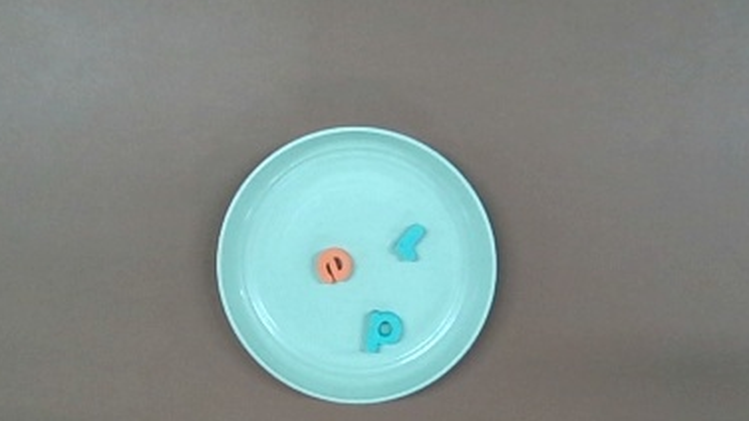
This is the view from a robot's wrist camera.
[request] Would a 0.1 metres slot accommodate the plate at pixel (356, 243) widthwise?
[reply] No.
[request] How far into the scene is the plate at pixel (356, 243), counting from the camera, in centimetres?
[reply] Its depth is about 56.4 centimetres.
